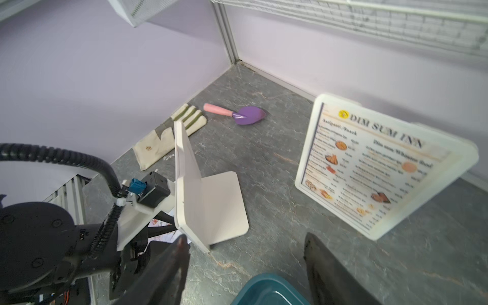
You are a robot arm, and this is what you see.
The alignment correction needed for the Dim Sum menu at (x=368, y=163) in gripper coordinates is 17.3 cm right and 3.9 cm down.
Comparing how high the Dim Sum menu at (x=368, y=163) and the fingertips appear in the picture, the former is higher.
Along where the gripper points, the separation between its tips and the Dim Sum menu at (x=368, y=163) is 14.7 cm.
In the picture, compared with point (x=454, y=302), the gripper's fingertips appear higher.
